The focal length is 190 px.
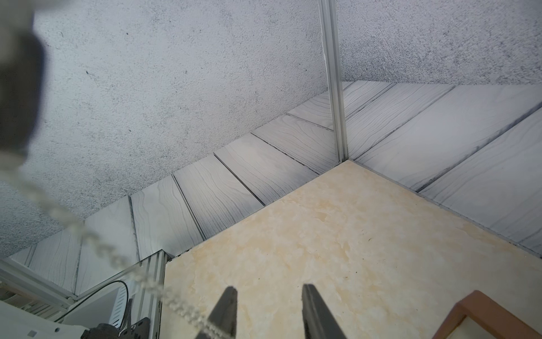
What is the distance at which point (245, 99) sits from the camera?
553 millimetres

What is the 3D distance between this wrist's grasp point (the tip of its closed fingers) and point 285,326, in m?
0.337

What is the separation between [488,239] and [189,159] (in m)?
0.700

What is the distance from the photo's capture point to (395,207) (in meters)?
0.477

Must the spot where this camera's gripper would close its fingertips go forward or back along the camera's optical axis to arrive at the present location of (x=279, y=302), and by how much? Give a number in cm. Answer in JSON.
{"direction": "forward", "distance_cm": 30.0}

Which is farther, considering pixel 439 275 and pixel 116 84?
pixel 116 84

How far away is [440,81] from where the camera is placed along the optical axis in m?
0.389

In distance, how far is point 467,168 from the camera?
0.387 metres

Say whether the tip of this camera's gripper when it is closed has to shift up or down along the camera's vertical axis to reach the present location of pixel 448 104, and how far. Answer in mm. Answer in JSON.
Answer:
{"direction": "up", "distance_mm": 198}

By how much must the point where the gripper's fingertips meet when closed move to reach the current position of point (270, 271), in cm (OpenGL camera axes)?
(0.4, -15.1, -35.9)

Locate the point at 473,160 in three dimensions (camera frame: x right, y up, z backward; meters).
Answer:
(0.408, 0.038, -0.374)

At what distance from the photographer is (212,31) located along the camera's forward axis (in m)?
0.459

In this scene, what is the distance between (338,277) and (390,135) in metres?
0.384

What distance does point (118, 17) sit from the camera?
39.1cm

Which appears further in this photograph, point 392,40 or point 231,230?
point 231,230

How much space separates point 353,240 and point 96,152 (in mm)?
654

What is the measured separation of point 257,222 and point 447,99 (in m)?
0.525

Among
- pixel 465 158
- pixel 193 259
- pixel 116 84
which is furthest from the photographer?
pixel 193 259

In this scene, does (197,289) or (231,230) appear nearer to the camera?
(197,289)

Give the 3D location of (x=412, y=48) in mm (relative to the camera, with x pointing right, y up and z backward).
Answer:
(312, 266, -407)

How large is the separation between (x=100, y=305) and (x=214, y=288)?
0.304 metres

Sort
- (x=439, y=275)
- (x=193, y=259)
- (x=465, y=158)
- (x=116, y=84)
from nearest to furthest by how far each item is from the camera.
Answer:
(x=439, y=275) < (x=465, y=158) < (x=116, y=84) < (x=193, y=259)

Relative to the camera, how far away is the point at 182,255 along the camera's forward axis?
1.920 ft

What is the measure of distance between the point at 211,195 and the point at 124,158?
249 millimetres

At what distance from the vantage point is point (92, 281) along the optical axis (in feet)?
1.900

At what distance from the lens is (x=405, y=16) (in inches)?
15.53

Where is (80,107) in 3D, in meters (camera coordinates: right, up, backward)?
(-0.420, 0.153, -0.424)
